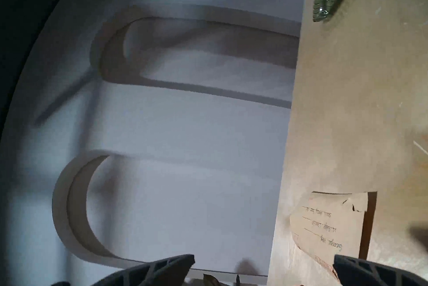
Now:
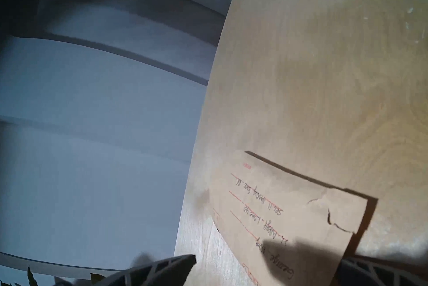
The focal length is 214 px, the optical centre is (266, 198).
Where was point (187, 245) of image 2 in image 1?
[280, 255]
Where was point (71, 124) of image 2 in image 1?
[184, 157]
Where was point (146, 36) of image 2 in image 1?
[233, 73]
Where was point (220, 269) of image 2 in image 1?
[300, 271]
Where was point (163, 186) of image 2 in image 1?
[260, 201]
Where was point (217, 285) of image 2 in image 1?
[298, 283]
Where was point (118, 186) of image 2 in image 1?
[225, 203]
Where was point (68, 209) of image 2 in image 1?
[186, 222]
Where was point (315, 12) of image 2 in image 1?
[351, 89]
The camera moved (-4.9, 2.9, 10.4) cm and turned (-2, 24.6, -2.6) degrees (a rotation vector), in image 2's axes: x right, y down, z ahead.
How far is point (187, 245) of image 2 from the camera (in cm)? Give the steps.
Same point in image 1: (280, 255)
Lens distortion: small
Corrected for the turn = (280, 255) rotated by (2, -24.6, 2.6) degrees = (182, 249)
Disparity in x = 182 - 187 = -5 px, too small to triangulate
Estimated depth: about 37.1 cm
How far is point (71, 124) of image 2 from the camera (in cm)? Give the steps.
Same point in image 1: (184, 157)
Lens distortion: too large to triangulate
Estimated depth: about 96.8 cm
